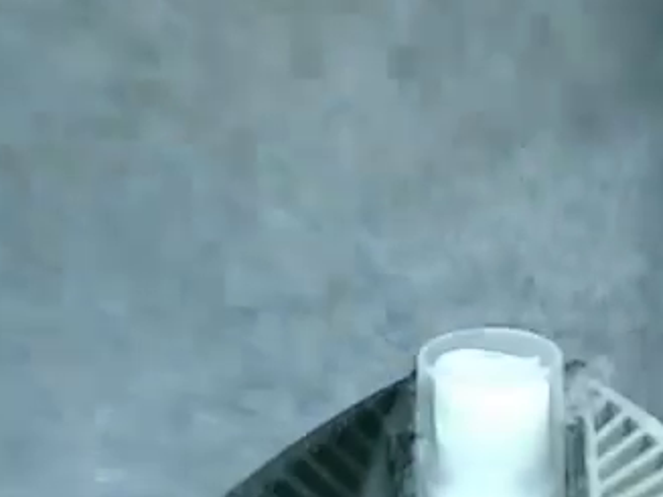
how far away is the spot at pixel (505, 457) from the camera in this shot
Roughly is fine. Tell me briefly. Somewhere near 0.11 m.
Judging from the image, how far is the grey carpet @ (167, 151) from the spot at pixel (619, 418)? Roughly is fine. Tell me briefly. About 0.16 m, straight-line.
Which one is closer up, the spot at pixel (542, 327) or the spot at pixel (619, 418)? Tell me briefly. The spot at pixel (619, 418), it seems.
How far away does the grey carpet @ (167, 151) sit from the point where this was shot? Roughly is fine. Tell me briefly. The camera is 0.24 m from the grey carpet @ (167, 151).
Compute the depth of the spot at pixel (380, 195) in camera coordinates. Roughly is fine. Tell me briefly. Estimated at 0.23 m.
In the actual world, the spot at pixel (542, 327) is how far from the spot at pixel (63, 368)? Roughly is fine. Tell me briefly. Roughly 0.12 m in a straight line.
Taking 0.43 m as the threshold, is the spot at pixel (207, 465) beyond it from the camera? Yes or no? no
